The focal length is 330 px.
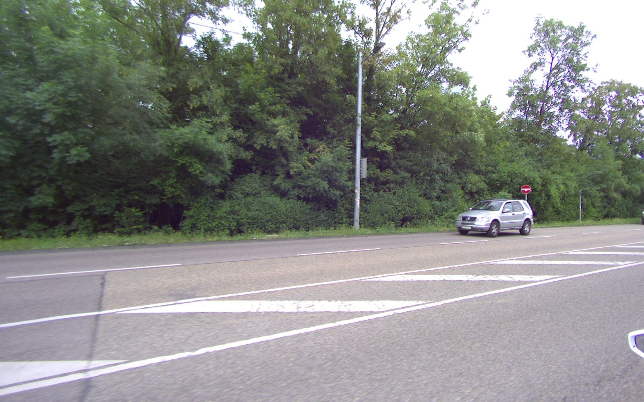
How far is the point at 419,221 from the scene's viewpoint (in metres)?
18.4

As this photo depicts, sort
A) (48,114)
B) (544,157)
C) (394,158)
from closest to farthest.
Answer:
(48,114) < (394,158) < (544,157)

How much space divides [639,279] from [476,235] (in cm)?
699

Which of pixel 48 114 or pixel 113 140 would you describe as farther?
pixel 113 140

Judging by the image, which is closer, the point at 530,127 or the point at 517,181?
the point at 517,181

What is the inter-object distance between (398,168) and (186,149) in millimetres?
11271

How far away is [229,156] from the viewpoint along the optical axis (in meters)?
14.2

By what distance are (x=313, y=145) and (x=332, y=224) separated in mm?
3853

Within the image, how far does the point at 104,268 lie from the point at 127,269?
540mm

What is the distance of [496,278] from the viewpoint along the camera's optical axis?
652cm

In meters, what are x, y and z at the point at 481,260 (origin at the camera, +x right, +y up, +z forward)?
(3.95, -1.38, 8.32)

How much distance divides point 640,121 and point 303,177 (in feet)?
135

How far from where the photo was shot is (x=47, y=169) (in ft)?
33.1

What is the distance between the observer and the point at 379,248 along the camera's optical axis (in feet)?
33.0

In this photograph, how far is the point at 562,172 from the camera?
2696 centimetres

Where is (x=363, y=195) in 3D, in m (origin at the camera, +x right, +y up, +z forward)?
(2.10, 0.42, 17.81)

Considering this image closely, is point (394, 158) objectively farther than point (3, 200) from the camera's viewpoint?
Yes

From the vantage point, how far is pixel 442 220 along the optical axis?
63.0 feet

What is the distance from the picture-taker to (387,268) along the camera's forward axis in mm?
7409

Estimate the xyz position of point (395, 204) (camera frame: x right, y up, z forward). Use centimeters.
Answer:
(377, -7, 1755)

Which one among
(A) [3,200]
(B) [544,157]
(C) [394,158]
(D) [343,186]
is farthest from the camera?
(B) [544,157]

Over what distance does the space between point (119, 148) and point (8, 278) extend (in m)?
5.03

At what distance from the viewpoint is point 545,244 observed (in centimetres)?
1124
